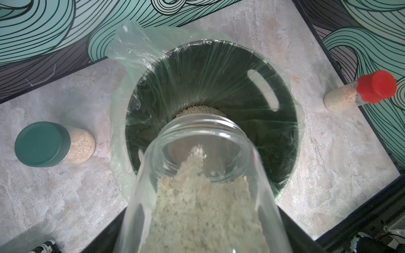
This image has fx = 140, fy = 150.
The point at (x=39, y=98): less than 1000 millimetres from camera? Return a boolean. true
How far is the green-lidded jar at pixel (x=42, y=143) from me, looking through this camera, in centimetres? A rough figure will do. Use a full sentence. Measured from the camera, the green-lidded jar at pixel (x=42, y=143) is 27 centimetres away.
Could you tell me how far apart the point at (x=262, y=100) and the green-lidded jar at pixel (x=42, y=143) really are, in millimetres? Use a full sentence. The point at (x=262, y=100) and the green-lidded jar at pixel (x=42, y=143) sit about 402 millimetres from each other.
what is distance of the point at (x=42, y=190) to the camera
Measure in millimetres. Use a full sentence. From where the picture was taken, the point at (x=42, y=190) is about 361 millimetres away.
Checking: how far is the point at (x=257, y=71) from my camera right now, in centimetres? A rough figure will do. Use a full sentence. The z-distance from the camera to the point at (x=257, y=71) is 20 centimetres.
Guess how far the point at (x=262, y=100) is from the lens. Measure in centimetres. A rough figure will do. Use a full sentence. From where the picture was taken, the point at (x=262, y=100) is about 21 centimetres away.
